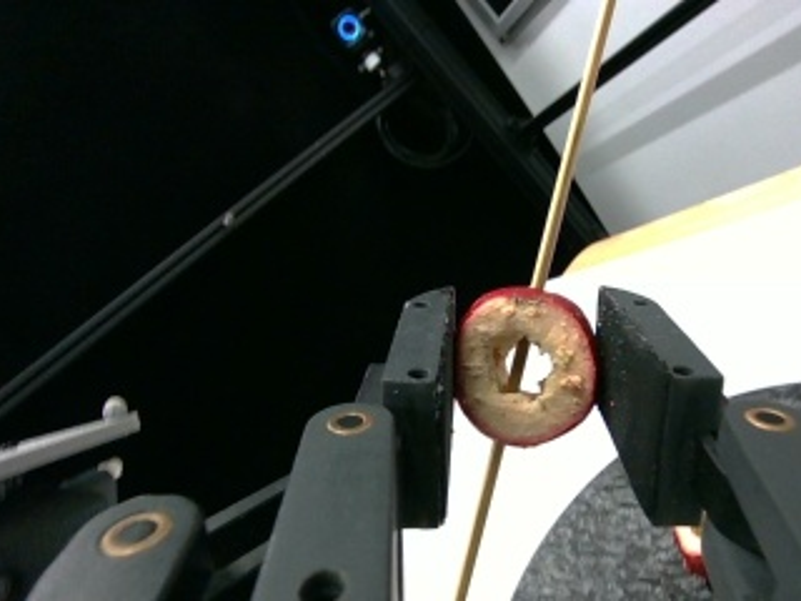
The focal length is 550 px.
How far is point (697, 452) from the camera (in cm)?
7.4
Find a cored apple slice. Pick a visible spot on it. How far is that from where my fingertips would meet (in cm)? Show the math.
Where the fingertips would meet: at (522, 332), depth ≈ 11.2 cm
Cored apple slice: at (521, 419), depth ≈ 8.9 cm
Forward = object depth - fingertip depth = 8.9 - 11.2 = -2.3 cm
Right of the fingertips ≈ -0.2 cm
Down from the fingertips ≈ 1.3 cm
Straight-line distance = sqrt(forward^2 + right^2 + down^2) = sqrt((-2.3)^2 + (-0.2)^2 + 1.3^2) = 2.6 cm
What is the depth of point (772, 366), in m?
0.277
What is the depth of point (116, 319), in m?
1.132
